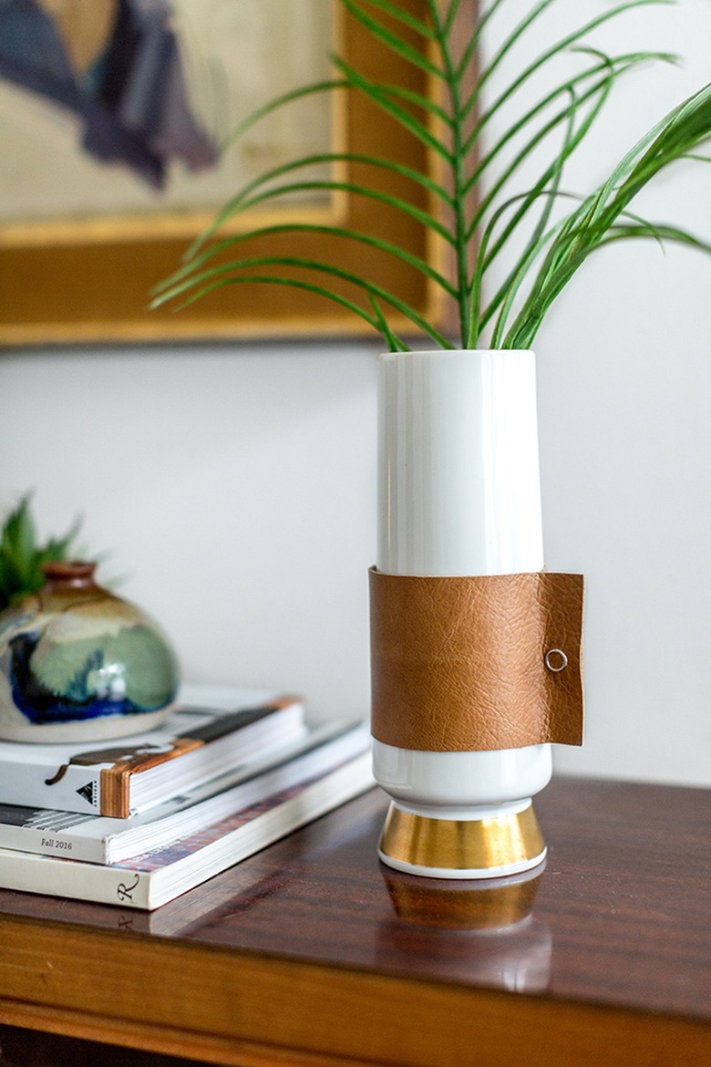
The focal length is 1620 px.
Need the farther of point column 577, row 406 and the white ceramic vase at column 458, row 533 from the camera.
My answer is point column 577, row 406.
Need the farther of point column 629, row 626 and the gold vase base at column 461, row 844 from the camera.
My answer is point column 629, row 626.
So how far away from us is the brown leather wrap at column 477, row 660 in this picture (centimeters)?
That's 77.1 centimeters.
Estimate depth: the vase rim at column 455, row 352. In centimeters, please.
Looks like 76.6 centimeters.
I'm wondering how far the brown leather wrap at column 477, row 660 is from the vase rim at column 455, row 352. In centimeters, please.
Somewhere around 14.6 centimeters.
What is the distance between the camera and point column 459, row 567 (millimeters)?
It's roughly 772 millimeters from the lens.
